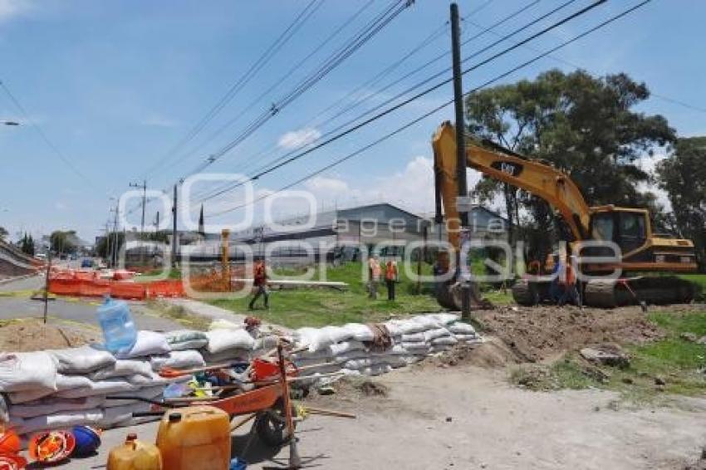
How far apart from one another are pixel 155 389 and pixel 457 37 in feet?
34.3

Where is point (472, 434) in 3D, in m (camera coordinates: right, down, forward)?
(1.36, 2.27, 7.55)

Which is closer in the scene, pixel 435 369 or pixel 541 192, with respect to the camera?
pixel 435 369

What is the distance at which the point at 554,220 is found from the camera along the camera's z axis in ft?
69.2

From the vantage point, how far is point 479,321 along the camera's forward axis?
1409 centimetres

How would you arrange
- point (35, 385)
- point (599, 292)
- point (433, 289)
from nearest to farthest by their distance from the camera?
point (35, 385) < point (599, 292) < point (433, 289)

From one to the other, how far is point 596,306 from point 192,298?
1526 cm

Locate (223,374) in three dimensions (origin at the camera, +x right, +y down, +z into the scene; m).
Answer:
(-1.38, 1.48, 7.05)

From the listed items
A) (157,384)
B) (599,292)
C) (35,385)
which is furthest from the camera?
(599,292)

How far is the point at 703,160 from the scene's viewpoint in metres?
55.6

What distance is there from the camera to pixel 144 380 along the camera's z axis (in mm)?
7570

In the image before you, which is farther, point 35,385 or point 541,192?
point 541,192

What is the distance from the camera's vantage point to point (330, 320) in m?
16.5

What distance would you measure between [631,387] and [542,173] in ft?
30.8

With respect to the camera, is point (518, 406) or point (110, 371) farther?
point (518, 406)

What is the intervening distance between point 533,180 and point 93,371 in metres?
14.3

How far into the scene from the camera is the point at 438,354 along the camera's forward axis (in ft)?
38.0

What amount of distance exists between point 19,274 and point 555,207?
44.0 metres

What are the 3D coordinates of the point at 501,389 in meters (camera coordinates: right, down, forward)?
(2.23, 2.31, 9.97)

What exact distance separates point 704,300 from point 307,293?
580 inches

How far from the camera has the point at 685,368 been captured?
12555mm

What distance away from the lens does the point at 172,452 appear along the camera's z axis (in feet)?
15.6

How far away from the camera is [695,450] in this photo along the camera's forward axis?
7.13 metres
